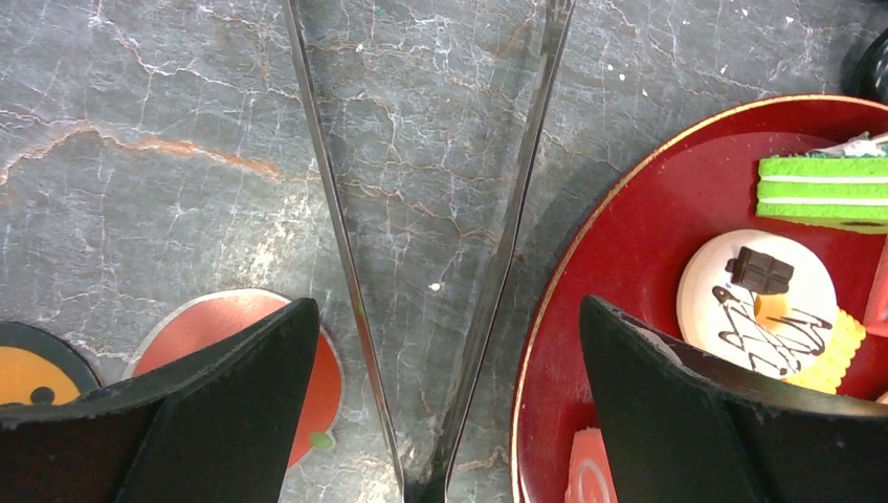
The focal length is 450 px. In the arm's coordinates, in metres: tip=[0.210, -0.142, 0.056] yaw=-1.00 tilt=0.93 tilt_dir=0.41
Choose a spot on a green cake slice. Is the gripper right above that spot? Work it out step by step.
Green cake slice: pixel (818, 191)
Going straight down, the gripper lands at: (423, 298)
Gap right in the picture ≈ 0.181 m
Gap up in the picture ≈ 0.048 m
Picture right, in the arm's axes = (cos(yaw), sin(yaw)) = (cos(-1.00), sin(-1.00)) = (0.540, -0.841)
Picture up, in the arm's axes = (-sin(yaw), cos(yaw)) = (0.841, 0.540)
Move = gap right × picture right + gap up × picture up = 0.181 × (0.540, -0.841) + 0.048 × (0.841, 0.540) = (0.138, -0.126) m
Target = tip + move = (0.210, -0.142) + (0.138, -0.126) = (0.348, -0.268) m
Distance to move = √(0.138² + (-0.126)²) = 0.187 m
Lined up (within 0.02 m)? 0.187 ≥ 0.02, so no
